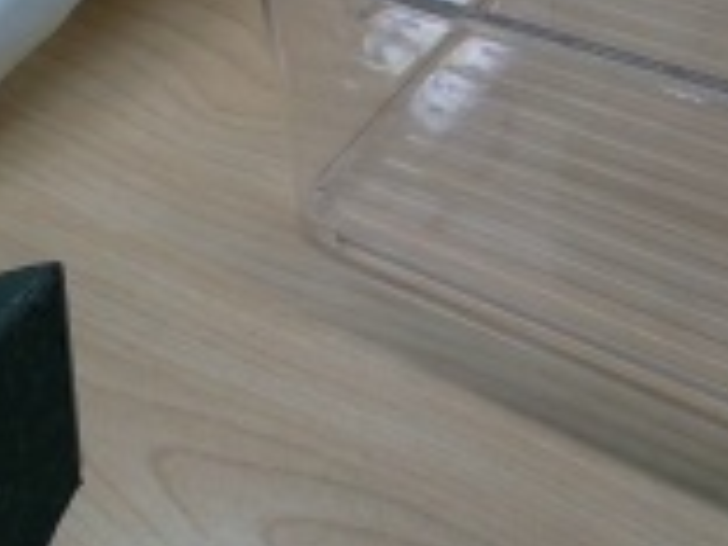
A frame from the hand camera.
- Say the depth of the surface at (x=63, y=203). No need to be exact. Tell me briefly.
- Roughly 26 centimetres from the viewpoint.
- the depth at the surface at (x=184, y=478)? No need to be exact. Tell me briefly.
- The surface at (x=184, y=478) sits about 20 centimetres away.
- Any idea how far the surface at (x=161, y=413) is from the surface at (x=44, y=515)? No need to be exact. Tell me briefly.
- It's about 12 centimetres.
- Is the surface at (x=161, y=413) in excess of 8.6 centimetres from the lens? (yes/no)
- yes
